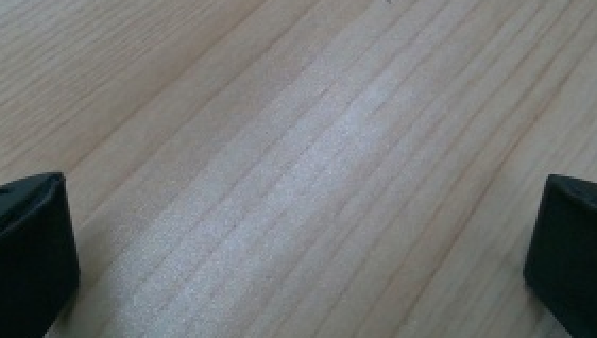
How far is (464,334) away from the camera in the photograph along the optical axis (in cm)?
9.4

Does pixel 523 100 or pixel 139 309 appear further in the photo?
pixel 523 100

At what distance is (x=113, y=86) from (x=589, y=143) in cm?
11.8

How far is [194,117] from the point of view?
11.1 centimetres

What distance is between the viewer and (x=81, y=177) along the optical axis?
102 mm

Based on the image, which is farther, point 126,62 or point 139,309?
point 126,62

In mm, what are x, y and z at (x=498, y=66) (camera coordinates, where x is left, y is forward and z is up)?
(-52, 125, 26)

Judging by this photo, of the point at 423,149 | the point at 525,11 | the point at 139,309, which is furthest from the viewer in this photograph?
the point at 525,11

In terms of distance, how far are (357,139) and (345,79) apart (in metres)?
0.017

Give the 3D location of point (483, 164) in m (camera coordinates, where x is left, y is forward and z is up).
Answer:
(-0.043, 0.111, 0.001)

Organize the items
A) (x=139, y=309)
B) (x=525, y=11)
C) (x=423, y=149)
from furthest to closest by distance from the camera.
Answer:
(x=525, y=11) > (x=423, y=149) > (x=139, y=309)

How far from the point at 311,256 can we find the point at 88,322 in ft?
0.157

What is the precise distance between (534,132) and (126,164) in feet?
0.322

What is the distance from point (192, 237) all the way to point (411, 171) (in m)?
0.052

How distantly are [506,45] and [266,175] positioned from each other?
0.245 ft

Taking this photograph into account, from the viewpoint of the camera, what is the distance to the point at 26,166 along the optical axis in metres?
0.103

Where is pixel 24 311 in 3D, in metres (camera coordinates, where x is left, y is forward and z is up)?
(0.042, 0.068, -0.022)

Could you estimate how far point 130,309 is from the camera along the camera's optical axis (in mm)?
91

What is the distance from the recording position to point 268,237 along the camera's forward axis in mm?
100

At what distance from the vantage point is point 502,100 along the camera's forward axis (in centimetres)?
12.0

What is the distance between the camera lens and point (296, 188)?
10.5cm

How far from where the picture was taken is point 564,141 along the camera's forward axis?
0.116 m

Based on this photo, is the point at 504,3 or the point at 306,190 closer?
the point at 306,190
